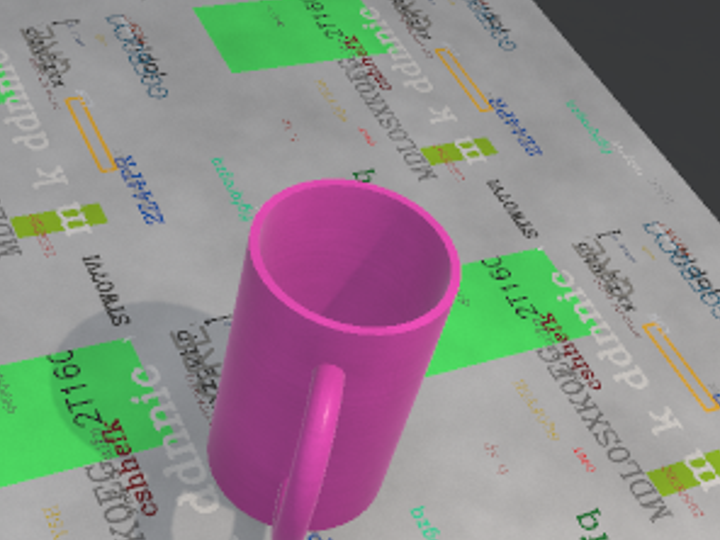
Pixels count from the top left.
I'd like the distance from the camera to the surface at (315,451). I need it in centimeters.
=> Around 35.9cm.
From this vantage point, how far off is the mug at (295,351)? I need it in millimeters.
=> About 375mm from the camera.
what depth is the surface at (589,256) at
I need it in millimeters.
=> About 571mm from the camera.
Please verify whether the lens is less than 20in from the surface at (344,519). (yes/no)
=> Yes.
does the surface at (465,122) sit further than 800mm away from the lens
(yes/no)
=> No.
